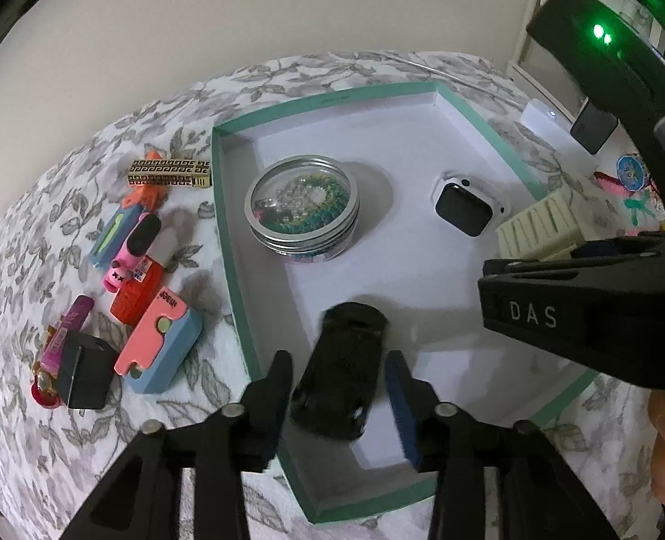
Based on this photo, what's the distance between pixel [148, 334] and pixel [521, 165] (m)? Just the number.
0.298
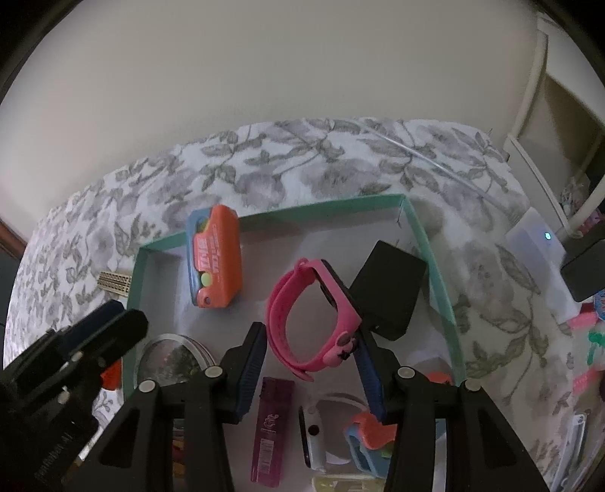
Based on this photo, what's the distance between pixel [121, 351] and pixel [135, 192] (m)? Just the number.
0.281
